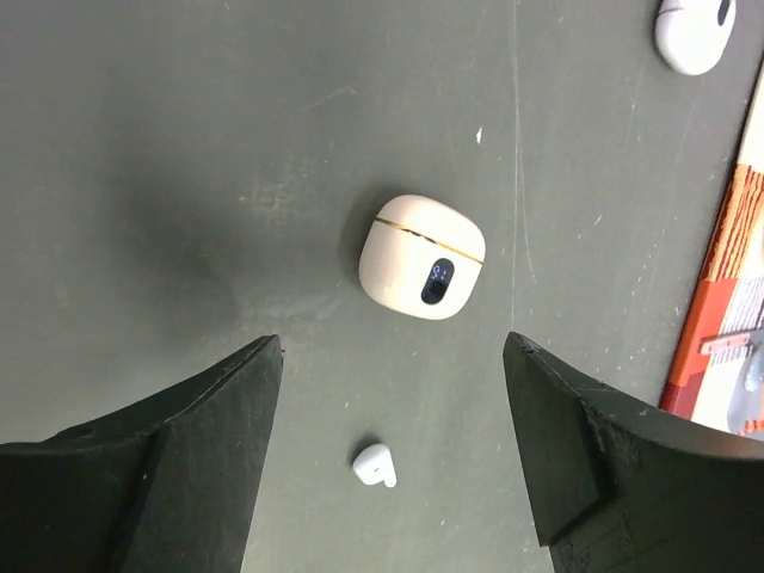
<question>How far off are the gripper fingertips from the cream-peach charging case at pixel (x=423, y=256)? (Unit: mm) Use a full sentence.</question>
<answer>Distance from the claw tips to the cream-peach charging case is estimated at 40 mm.</answer>
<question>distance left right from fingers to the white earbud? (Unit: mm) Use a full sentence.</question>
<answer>Laterally, the white earbud lies away from the gripper tips by 8 mm to the left.</answer>
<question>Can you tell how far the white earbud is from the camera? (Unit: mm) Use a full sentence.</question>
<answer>In this image, the depth of the white earbud is roughly 210 mm.</answer>
